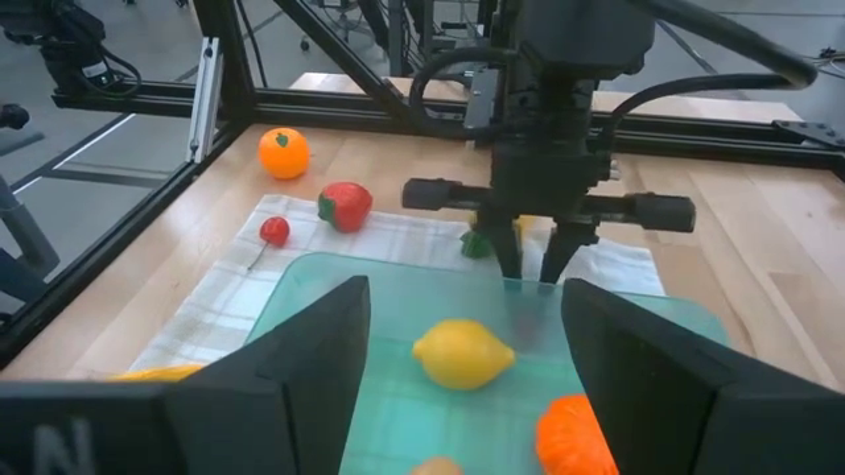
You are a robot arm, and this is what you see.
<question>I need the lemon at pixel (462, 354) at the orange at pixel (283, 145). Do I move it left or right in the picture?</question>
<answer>left</answer>
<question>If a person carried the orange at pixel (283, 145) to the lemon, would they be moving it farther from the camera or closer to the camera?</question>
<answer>closer</answer>
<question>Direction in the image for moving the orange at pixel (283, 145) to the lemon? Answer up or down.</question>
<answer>down</answer>
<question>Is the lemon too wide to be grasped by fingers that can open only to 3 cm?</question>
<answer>Yes</answer>
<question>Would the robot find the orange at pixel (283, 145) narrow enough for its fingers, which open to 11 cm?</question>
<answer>Yes</answer>
